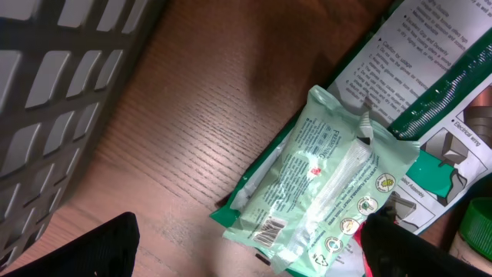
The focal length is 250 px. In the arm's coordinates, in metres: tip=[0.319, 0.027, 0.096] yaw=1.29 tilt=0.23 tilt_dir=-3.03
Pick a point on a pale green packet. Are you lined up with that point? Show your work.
Pale green packet: at (334, 175)
Spot straight below the gripper: (258, 148)
Gap right in the image ≈ 0.051 m
Gap up in the image ≈ -0.007 m
Image right, in the arm's axes = (cos(yaw), sin(yaw)) = (cos(1.29), sin(1.29)) = (0.277, 0.961)
Image up, in the arm's axes = (-sin(yaw), cos(yaw)) = (-0.961, 0.277)
Move = gap right * image right + gap up * image up = 0.051 * (0.277, 0.961) + (-0.007) * (-0.961, 0.277) = (0.021, 0.047) m
New position = tip + move = (0.319, 0.027) + (0.021, 0.047) = (0.340, 0.074) m
Length of the move = sqrt(0.021^2 + 0.047^2) = 0.051 m
Lined up (within 0.02 m)? 0.051 >= 0.02, so no
